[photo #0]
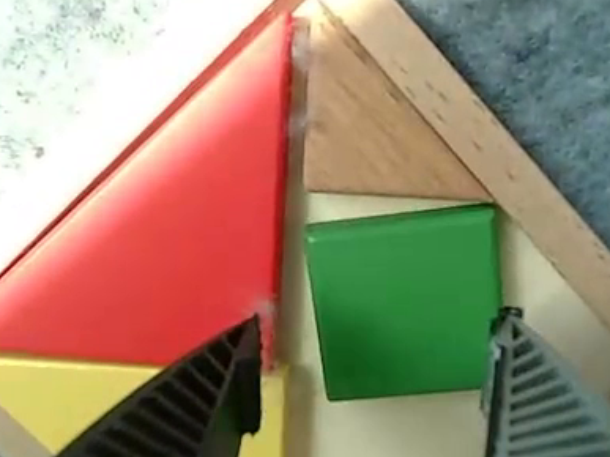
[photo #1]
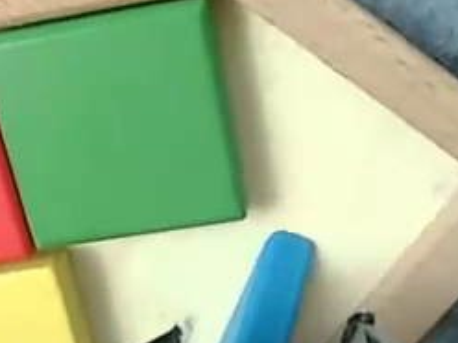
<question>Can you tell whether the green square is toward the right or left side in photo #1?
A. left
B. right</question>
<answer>A</answer>
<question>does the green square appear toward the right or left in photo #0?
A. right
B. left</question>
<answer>A</answer>
